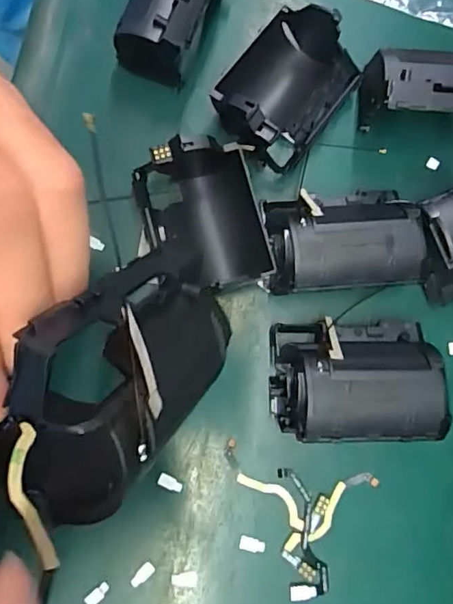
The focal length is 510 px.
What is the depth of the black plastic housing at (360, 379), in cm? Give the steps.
Edges: (268, 379), (446, 379)
True size ≈ 7.9 cm
Apparent size = 446 - 268 = 178 px
Distance = focal length * true size / apparent size = 510 * 7.9 / 178 = 22.6 cm
